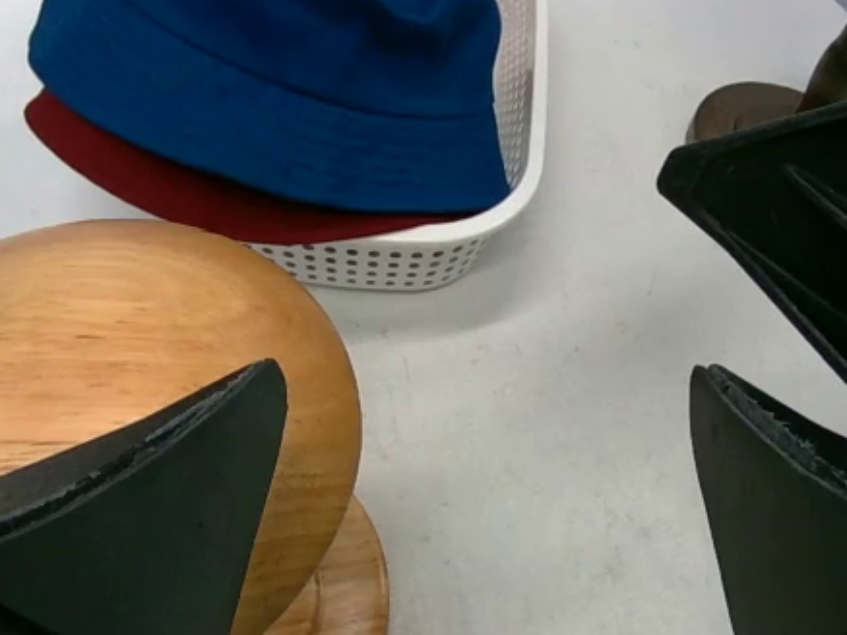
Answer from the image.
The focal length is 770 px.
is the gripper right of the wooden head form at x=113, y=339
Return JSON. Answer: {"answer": true}
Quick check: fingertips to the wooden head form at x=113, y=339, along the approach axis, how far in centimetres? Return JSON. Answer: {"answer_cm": 1.2}
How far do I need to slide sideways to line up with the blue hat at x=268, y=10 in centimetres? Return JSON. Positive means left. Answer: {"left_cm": 10.6}
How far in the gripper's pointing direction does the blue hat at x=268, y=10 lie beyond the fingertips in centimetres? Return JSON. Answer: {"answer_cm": 22.1}
